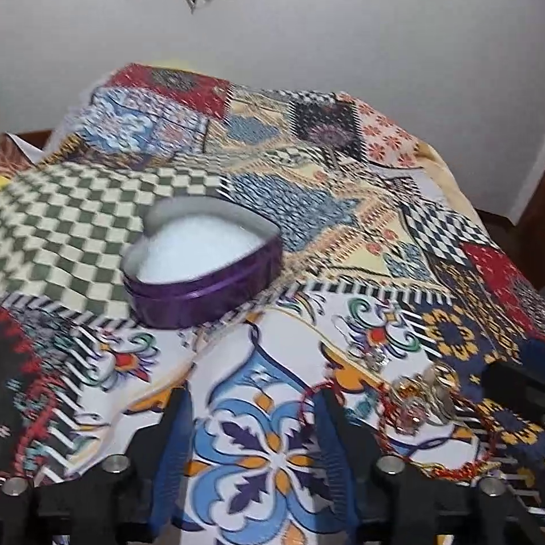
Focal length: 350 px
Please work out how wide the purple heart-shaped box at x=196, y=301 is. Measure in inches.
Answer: Maybe 3.9 in.
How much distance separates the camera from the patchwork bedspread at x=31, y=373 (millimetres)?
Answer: The depth is 153 mm.
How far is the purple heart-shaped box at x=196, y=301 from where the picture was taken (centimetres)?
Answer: The camera is 19.2 cm from the purple heart-shaped box at x=196, y=301.
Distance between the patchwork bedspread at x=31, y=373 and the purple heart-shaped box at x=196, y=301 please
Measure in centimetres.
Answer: Roughly 9.9 cm.
